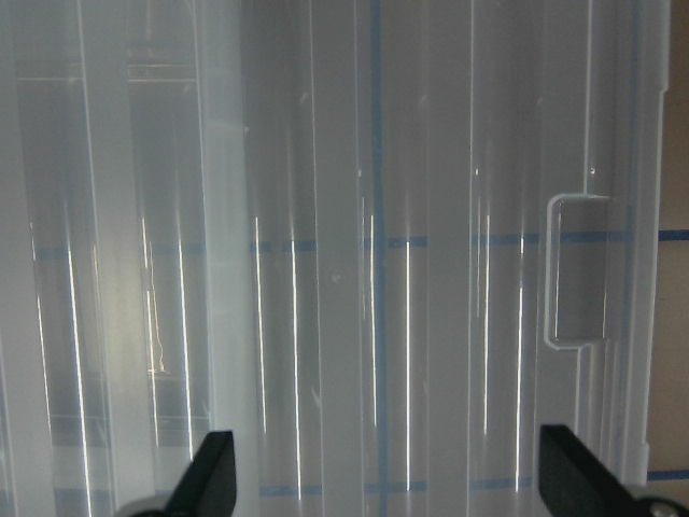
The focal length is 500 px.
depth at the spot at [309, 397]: 47.7 cm
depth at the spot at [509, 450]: 48.9 cm
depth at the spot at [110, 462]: 47.9 cm
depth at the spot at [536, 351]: 47.7 cm
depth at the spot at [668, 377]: 48.4 cm
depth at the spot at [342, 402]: 47.8 cm
